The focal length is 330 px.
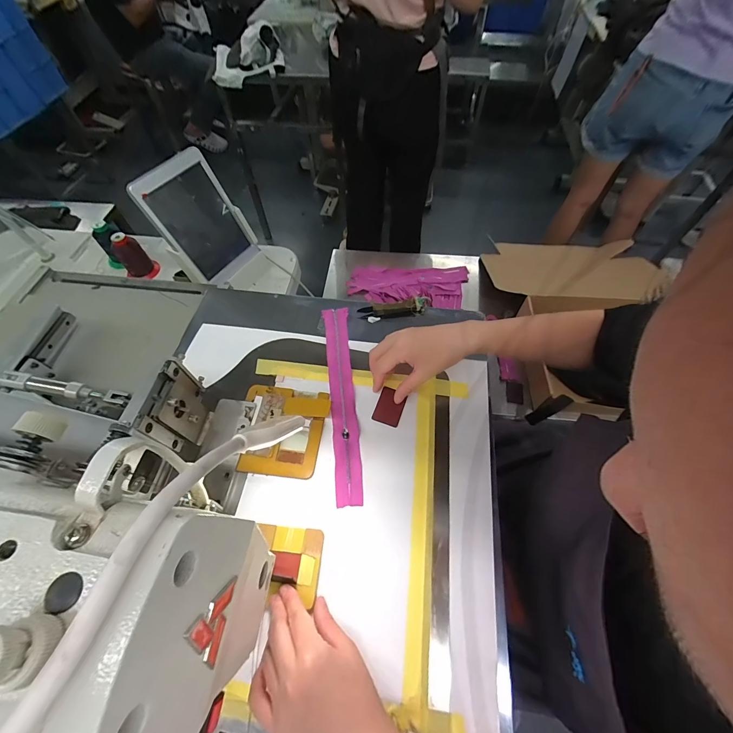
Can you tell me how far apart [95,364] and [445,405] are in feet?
1.675

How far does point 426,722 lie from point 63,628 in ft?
1.057

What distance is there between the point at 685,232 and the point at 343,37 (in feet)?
5.613

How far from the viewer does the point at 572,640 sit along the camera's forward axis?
0.292 metres

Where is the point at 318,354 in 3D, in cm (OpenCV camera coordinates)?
(-7.1, -1.7, 48.6)

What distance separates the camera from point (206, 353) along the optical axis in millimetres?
489

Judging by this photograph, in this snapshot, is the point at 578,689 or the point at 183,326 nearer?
the point at 578,689

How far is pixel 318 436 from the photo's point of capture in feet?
1.378

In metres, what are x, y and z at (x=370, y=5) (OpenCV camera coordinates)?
(0.011, -0.988, 0.908)

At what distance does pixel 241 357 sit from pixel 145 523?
373 mm

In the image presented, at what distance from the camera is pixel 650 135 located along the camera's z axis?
1.067m

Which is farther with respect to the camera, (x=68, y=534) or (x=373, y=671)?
(x=373, y=671)

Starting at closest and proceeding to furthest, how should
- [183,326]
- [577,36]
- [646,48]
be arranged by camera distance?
[183,326]
[646,48]
[577,36]

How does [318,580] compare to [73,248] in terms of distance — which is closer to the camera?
[318,580]

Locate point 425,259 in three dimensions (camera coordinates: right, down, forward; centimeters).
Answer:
(17.3, -31.3, 96.6)

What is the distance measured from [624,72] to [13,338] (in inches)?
64.09

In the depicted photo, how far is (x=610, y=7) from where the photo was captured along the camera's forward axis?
1.223m

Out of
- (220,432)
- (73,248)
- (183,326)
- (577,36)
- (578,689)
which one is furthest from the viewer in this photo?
(577,36)

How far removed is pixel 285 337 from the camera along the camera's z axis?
503 millimetres

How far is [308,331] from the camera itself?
51.0 centimetres

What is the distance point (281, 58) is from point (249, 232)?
4.472 feet

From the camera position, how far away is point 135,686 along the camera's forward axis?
4.82 inches

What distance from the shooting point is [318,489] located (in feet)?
1.278
